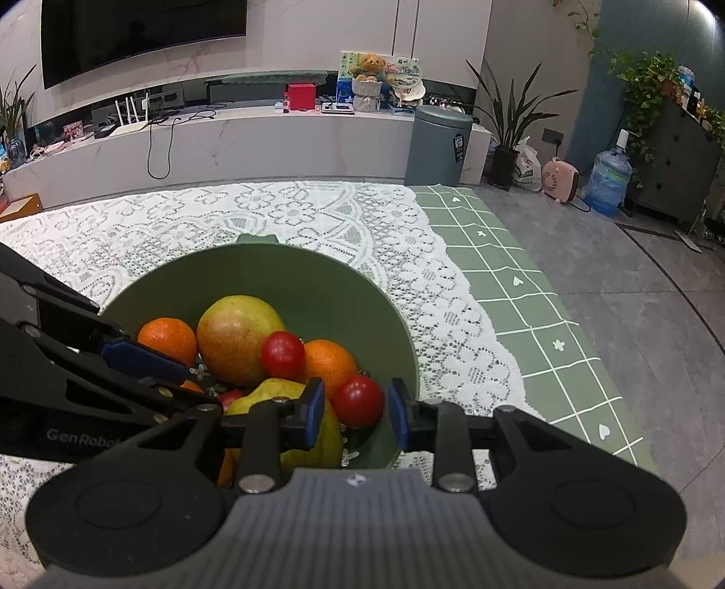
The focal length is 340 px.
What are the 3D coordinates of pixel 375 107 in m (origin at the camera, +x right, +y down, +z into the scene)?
(0.085, -0.940, 1.421)

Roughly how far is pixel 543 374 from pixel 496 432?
0.229 metres

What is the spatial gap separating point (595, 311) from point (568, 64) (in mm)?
1532

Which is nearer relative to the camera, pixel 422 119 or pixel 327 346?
pixel 327 346

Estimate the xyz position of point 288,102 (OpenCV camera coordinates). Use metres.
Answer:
(-0.315, -0.931, 1.340)

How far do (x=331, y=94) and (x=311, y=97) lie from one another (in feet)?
0.667

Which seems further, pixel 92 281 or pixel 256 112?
pixel 256 112

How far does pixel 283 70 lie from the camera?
4.364ft

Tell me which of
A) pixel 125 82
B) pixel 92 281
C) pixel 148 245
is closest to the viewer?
pixel 92 281

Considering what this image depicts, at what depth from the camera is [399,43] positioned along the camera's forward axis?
1.292 meters

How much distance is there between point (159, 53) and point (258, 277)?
5.684 ft

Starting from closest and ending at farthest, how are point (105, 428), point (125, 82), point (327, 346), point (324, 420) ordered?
point (105, 428) < point (324, 420) < point (327, 346) < point (125, 82)

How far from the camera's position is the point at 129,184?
4.347ft

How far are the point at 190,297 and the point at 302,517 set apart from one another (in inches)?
8.48

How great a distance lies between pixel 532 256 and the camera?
1.203 m

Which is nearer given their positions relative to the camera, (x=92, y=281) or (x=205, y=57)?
(x=92, y=281)

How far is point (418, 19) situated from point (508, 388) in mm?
1753

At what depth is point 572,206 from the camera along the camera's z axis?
166.8 centimetres

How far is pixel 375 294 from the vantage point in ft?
0.680

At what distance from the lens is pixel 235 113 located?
4.288 ft

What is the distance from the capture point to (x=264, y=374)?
21.1 cm

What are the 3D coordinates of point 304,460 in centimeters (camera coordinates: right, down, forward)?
(-2.4, 7.1, 14.3)

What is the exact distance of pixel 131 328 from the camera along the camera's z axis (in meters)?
0.192
